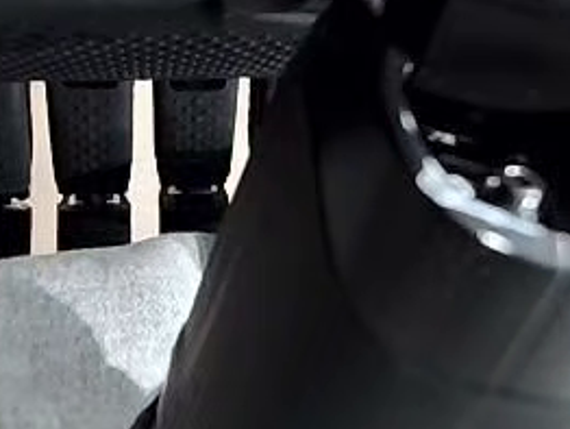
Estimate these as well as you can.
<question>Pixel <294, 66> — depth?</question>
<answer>86 millimetres</answer>
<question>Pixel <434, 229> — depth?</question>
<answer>78 millimetres</answer>
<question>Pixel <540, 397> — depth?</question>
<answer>84 millimetres</answer>
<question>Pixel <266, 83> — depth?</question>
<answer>131 millimetres</answer>
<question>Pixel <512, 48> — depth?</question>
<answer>82 millimetres</answer>
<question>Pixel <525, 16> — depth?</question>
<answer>78 millimetres</answer>
